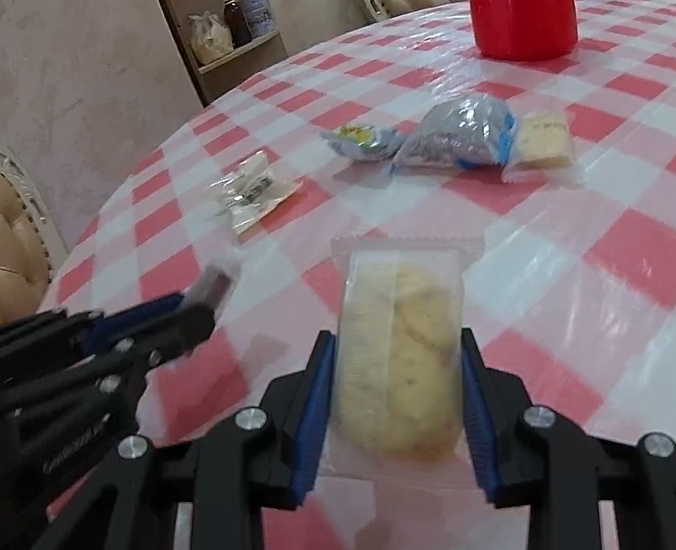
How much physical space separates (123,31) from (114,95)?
15.2 centimetres

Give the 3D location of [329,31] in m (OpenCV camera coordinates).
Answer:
(-0.054, -0.835, 1.221)

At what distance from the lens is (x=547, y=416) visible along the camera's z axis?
0.241 ft

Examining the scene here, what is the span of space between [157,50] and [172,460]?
981mm

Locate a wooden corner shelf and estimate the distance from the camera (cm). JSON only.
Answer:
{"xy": [215, 0], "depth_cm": 95.2}

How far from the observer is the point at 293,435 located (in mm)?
81

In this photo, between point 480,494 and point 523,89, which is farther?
point 523,89

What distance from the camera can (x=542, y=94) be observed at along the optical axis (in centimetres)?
31.6

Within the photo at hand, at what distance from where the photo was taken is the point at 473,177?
10.09 inches

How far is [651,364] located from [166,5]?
1.09m

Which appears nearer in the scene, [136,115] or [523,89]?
[523,89]

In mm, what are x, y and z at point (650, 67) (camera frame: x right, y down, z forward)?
(338, -226, 302)

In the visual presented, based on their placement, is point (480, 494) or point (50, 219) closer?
point (480, 494)

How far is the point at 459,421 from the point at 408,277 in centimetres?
4.4

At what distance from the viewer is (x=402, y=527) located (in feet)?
0.41

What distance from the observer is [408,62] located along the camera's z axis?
48.6 centimetres

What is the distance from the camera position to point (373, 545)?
12.2cm

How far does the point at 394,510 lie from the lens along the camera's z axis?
0.13 meters
